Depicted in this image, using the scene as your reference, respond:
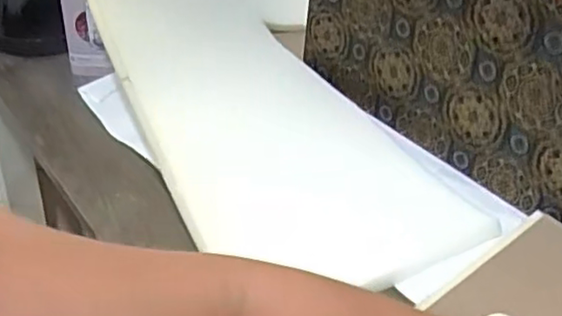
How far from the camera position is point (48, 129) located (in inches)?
25.28

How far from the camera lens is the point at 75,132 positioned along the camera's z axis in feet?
2.08

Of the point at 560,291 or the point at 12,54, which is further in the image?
the point at 12,54

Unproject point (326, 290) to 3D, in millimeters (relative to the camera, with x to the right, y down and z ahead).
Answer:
(23, 67, 334)

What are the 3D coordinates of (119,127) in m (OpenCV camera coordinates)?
(-0.166, -0.032, 0.653)

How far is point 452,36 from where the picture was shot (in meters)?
0.58

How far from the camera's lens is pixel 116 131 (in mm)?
646

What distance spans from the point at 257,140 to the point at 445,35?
38.4cm

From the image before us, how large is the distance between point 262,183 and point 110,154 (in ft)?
1.07

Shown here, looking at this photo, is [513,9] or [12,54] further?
[12,54]

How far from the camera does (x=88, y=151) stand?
0.61 metres

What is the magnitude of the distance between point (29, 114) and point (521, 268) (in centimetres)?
49.6

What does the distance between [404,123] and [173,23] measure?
3.144 ft

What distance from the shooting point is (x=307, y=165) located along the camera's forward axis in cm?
82.8

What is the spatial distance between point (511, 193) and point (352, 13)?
0.23 metres

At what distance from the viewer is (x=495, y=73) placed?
1.850 ft

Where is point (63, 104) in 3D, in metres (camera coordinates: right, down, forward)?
(-0.234, -0.057, 0.679)

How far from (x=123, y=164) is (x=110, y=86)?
112mm

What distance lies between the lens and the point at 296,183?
852 millimetres

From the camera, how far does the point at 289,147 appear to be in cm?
84.0
